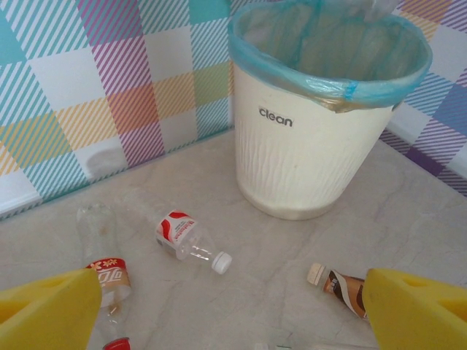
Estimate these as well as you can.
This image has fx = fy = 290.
Is the red-capped bottle at pixel [107, 273] more or less of a hazard to an arm working on the left side of the view than to one on the right? Format: JSON -> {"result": "more"}
Suppose a robot drags the bin at pixel [322, 153] a little to the left. Relative to the image, is that toward the centre or away from the centre? Format: JSON -> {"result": "toward the centre"}
From the camera, which is not to the right of the other, the red-capped bottle at pixel [107, 273] or the brown-labelled bottle at pixel [345, 286]? Format: JSON -> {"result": "the red-capped bottle"}
With the gripper at the image centre, which of its sides is more likely to bump the bin at pixel [322, 153], right or left? Format: JSON -> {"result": "right"}
To grab the brown-labelled bottle at pixel [345, 286], should the gripper move toward the right or left side of the image? Format: JSON -> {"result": "right"}
